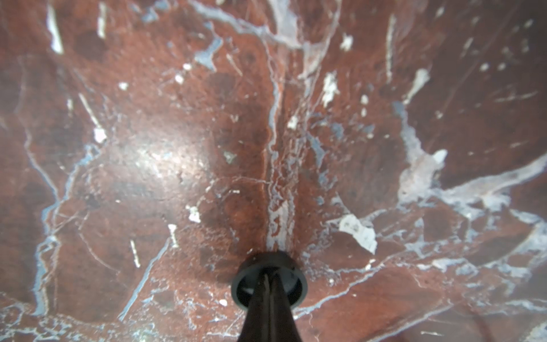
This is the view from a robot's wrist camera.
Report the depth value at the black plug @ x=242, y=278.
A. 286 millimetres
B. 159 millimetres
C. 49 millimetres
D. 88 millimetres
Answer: D
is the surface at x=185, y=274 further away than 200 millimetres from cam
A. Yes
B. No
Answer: B
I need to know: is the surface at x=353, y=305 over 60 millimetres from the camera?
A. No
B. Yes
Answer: B
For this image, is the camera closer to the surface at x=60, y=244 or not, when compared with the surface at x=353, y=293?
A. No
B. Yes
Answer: B
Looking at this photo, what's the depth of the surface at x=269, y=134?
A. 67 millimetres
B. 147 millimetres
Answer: A
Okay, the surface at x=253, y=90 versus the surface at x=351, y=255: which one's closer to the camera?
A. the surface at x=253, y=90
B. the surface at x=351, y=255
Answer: A
